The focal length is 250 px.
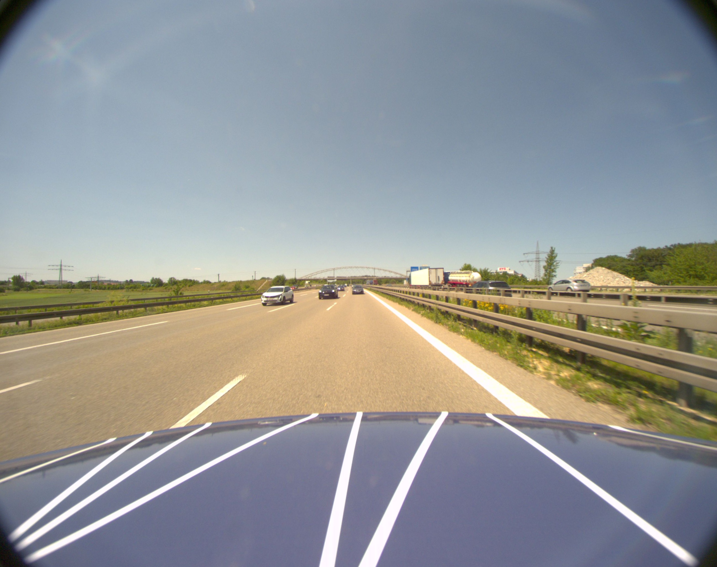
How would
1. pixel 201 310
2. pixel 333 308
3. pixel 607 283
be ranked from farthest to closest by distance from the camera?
pixel 607 283 → pixel 201 310 → pixel 333 308

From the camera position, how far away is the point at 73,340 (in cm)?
921

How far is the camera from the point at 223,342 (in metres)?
7.88

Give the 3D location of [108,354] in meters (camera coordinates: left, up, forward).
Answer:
(6.82, -1.85, 6.81)

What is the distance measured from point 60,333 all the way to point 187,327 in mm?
5306

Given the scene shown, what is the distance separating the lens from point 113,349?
738cm

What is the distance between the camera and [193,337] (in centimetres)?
883

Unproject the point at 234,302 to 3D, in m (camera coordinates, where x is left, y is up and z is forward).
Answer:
(13.73, -1.77, 27.45)

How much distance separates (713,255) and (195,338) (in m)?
70.4

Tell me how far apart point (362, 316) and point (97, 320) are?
47.9ft

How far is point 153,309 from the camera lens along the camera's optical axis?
17692 mm

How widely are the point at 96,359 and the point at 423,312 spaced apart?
11.6 meters

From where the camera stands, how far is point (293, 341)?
770 cm

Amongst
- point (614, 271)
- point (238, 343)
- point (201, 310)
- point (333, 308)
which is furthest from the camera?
point (614, 271)

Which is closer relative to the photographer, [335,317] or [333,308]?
[335,317]

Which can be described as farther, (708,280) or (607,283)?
(708,280)

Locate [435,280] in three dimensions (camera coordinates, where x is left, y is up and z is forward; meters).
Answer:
(-12.15, 0.86, 40.38)

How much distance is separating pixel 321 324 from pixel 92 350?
23.1 ft

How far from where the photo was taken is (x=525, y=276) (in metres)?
53.3

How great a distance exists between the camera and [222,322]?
12.6 meters

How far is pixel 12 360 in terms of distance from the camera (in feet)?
21.6

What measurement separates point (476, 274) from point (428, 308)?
25.8m

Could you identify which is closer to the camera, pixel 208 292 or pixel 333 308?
pixel 333 308
